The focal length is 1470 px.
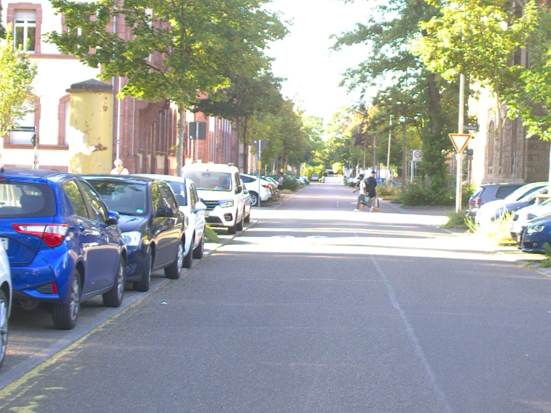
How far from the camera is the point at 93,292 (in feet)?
46.9

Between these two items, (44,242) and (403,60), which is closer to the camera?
(44,242)

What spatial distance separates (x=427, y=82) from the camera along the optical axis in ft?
245

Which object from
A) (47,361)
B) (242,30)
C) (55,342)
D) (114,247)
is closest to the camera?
(47,361)

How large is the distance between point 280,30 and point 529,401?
25.0 metres

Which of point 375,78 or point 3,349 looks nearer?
point 3,349

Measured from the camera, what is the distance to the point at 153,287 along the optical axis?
18706 millimetres

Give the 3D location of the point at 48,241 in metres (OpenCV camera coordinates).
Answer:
(-2.09, 0.32, 13.57)

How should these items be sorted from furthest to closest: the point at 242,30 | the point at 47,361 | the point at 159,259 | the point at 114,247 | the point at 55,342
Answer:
the point at 242,30
the point at 159,259
the point at 114,247
the point at 55,342
the point at 47,361

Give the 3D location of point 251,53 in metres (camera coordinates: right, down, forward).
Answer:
(-0.53, -3.39, 32.77)

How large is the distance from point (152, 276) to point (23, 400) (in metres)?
8.53

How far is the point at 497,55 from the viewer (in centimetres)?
4771

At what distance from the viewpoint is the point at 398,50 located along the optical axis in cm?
7946

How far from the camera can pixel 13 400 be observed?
10.0 metres

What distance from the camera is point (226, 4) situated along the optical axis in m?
31.7

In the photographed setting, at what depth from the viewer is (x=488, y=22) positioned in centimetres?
4611

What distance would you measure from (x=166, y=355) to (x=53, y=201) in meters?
2.33

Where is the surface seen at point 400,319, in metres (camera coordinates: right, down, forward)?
(1.34, 1.21, 15.67)

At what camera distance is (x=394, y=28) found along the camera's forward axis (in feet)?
252

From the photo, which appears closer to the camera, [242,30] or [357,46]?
[242,30]

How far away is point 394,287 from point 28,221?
7957 mm

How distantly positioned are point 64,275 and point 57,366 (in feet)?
6.45

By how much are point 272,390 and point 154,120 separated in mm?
66560
